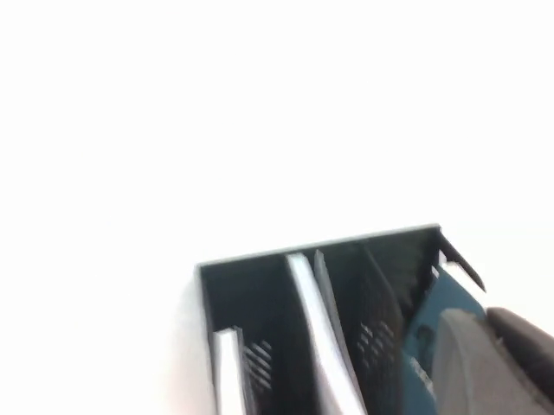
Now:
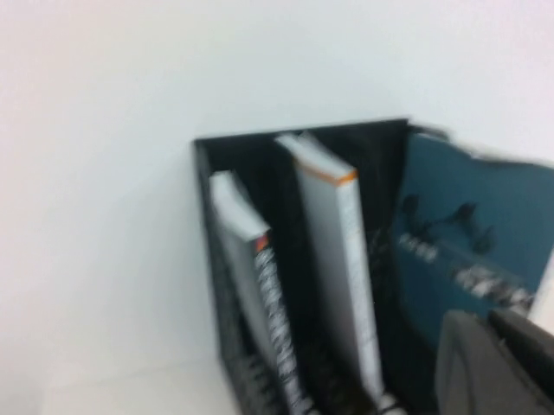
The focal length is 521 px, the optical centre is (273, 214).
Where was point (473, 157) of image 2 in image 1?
hidden
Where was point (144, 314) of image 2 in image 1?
out of view
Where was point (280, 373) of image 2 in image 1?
out of view
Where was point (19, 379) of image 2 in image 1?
out of view
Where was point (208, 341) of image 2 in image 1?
out of view
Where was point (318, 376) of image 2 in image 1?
out of view
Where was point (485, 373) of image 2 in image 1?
on the gripper
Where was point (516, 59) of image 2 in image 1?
out of view
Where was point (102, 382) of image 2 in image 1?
out of view
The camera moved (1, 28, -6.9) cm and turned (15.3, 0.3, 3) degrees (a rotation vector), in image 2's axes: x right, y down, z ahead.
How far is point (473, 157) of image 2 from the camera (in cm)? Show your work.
Same point in image 1: hidden, so can't triangulate
Depth ~ 45.8 cm
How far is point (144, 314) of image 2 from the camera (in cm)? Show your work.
Same point in image 1: out of view, so can't triangulate
Depth ~ 58.6 cm
